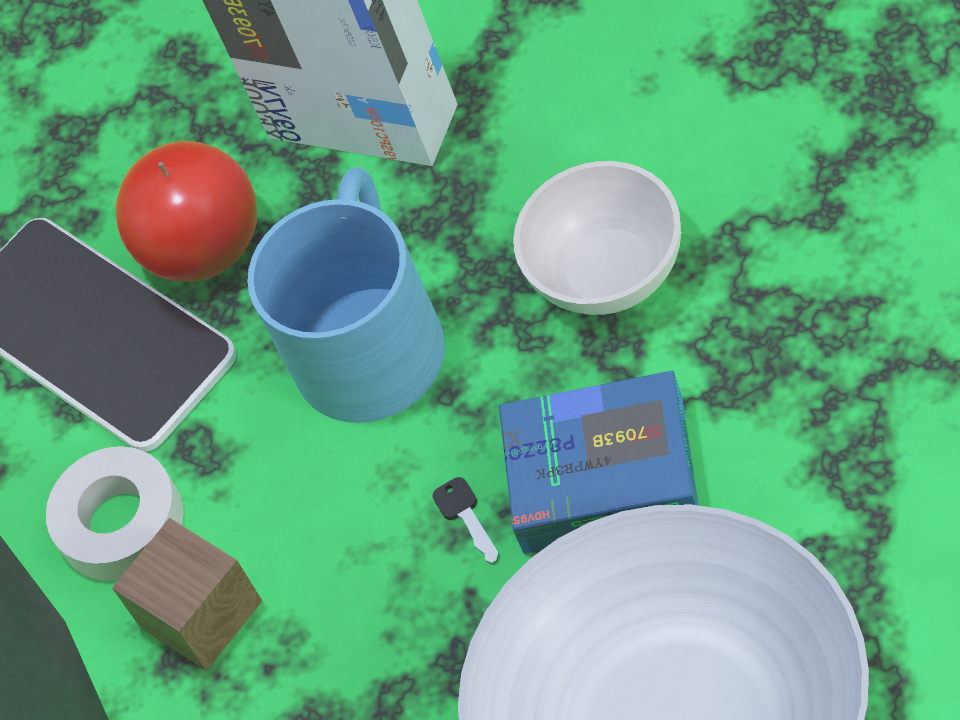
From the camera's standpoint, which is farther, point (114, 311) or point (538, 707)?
point (114, 311)

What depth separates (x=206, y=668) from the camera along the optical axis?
4.811 feet

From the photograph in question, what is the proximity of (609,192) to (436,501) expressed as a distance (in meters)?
0.181

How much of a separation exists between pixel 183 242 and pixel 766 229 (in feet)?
0.949

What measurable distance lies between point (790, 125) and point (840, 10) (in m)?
0.074

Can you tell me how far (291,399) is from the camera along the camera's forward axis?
1.536 metres

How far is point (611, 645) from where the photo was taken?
1.422 metres

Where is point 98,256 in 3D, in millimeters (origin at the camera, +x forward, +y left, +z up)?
(1597, 197, 54)

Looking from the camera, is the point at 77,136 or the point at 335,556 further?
the point at 77,136

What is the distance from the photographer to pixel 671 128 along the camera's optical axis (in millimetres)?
1569

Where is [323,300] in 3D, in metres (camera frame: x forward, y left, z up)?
(1.550, 0.079, 0.030)

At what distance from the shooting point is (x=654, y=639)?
1.419 metres

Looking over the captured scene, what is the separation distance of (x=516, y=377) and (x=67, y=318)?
0.241 m

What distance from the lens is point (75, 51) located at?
168.3cm

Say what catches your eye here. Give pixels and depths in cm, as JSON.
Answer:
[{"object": "bowl", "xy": [598, 237], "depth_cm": 154.0}]

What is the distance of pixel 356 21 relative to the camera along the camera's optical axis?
1.490 metres

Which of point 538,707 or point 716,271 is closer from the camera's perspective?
point 538,707

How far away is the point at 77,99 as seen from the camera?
1665 mm
